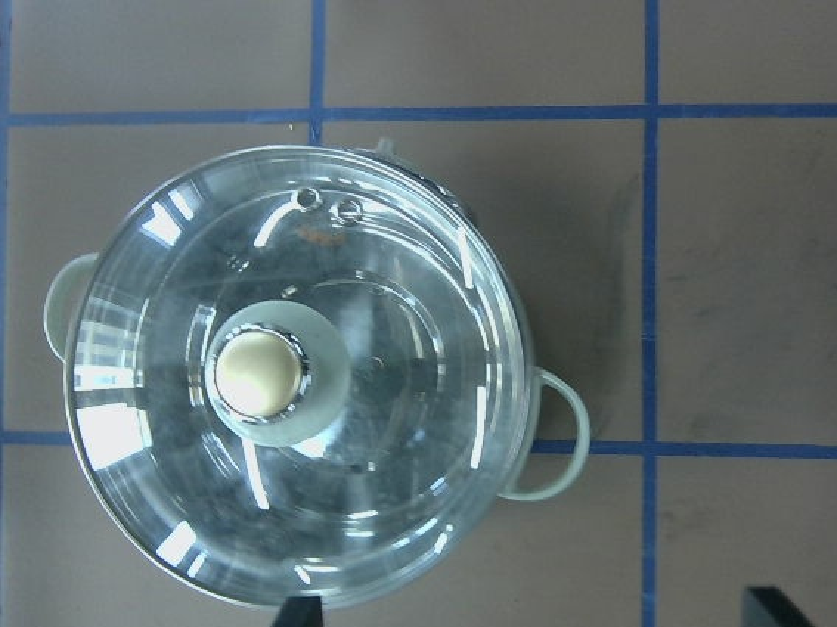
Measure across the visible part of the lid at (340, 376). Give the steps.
Real size ~ 24.5 cm
Opposite edges: (66, 371), (528, 380)
Size in pixels = sqrt((528 - 66)**2 + (380 - 371)**2) = 462 px
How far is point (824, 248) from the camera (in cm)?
47.2
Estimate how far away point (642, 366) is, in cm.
47.9
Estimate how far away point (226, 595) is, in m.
0.356
